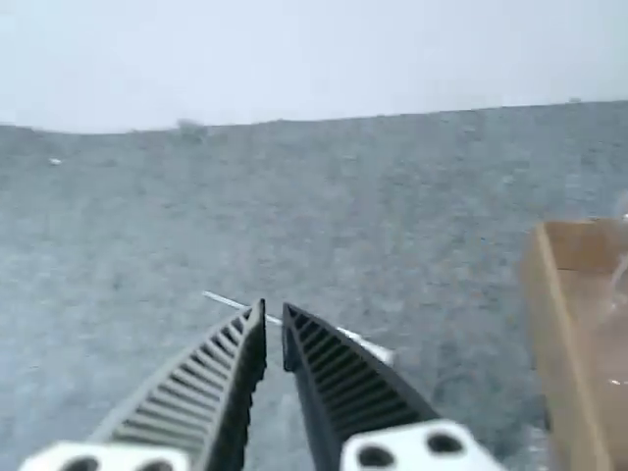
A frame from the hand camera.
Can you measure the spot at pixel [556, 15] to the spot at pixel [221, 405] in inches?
16.4 inches.
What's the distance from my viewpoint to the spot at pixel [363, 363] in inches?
4.0 inches.
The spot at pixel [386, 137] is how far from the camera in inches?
15.7 inches.
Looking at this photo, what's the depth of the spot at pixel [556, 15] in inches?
14.4 inches.
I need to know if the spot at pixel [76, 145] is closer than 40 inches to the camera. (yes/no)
Yes.
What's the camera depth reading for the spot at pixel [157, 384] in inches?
3.6 inches.
